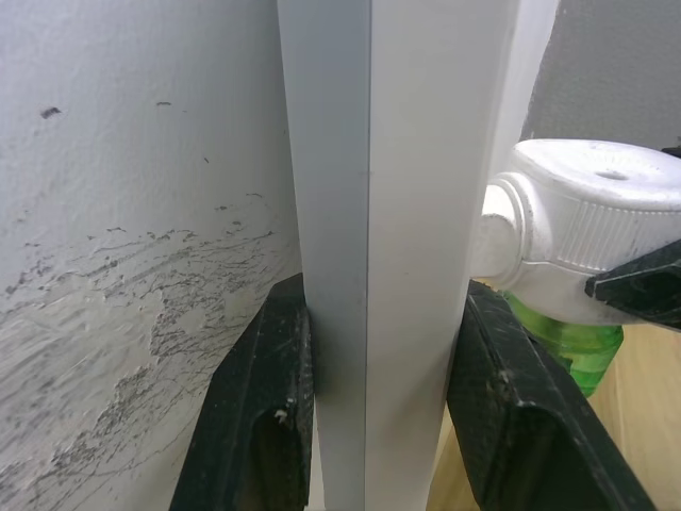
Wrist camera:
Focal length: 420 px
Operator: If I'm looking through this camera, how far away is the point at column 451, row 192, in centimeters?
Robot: Close to 6.1cm.
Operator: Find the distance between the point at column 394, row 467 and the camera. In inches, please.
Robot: Roughly 3.5in from the viewpoint.
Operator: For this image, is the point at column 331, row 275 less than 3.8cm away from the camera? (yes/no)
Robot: No
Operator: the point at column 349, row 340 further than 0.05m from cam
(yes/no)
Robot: Yes
